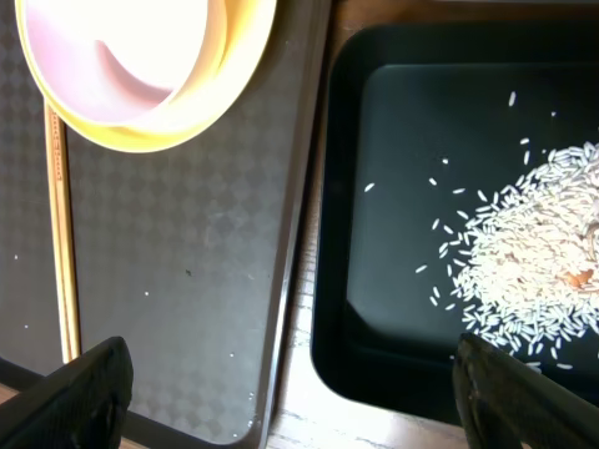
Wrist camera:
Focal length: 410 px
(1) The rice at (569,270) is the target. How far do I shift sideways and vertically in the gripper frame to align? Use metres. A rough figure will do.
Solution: right: 0.14 and down: 0.03
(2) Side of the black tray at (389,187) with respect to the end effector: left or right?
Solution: right
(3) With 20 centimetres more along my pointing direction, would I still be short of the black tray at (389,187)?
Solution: no
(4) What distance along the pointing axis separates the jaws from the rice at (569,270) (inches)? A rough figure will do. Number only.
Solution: 4
